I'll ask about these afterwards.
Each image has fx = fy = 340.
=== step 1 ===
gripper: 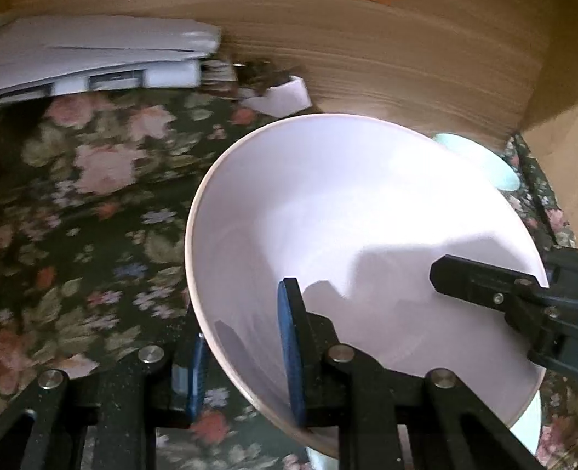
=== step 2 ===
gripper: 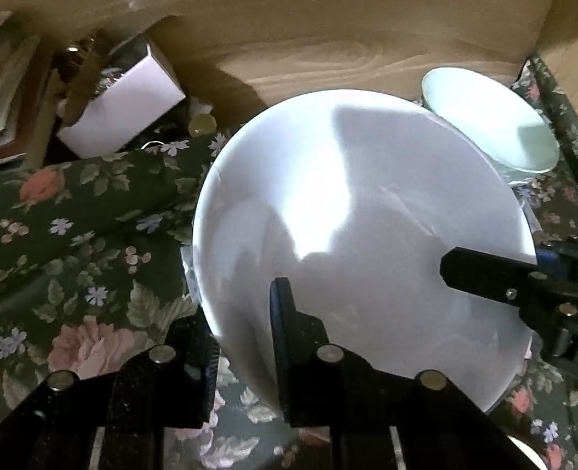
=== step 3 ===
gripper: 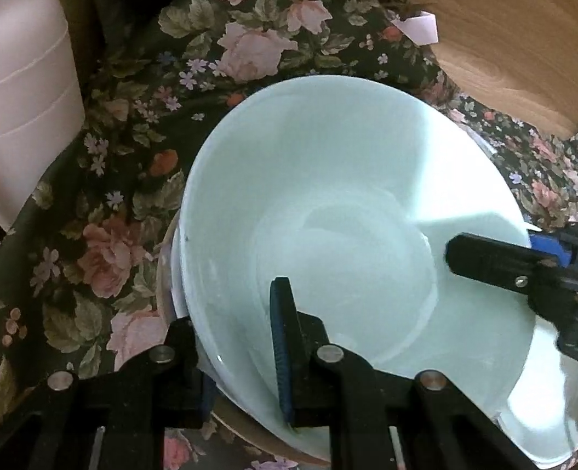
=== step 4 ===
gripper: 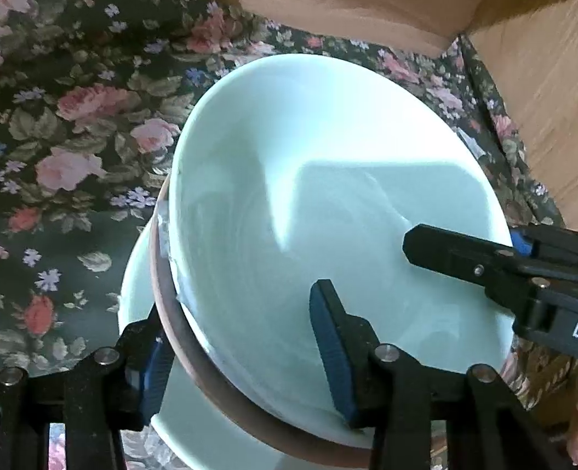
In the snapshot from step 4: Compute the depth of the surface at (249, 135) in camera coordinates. From the lens, the surface at (249, 135) is about 127 mm away.
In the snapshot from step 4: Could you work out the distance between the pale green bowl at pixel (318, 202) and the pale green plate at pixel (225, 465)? In the real scene, the pale green bowl at pixel (318, 202) and the pale green plate at pixel (225, 465) are separated by 120 mm, point to point.
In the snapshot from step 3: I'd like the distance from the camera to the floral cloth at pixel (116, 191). From where the picture was taken, the floral cloth at pixel (116, 191) is about 187 mm away.
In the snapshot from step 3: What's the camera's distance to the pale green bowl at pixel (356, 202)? Along the camera's viewing axis, the pale green bowl at pixel (356, 202) is 147 mm out.
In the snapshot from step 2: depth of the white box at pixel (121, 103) The estimated depth of the white box at pixel (121, 103) from the camera is 148 mm.
